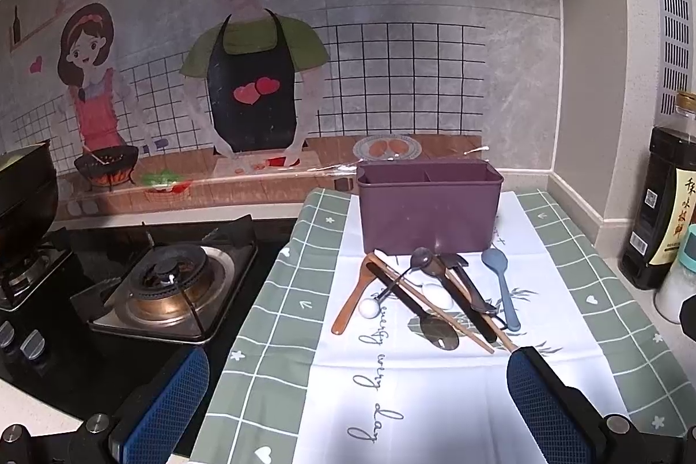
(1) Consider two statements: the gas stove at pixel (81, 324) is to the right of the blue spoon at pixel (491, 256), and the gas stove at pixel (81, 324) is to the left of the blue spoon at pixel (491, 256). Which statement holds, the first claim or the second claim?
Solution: The second claim
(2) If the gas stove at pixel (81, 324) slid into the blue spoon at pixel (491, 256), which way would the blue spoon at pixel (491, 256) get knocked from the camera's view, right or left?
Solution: Right
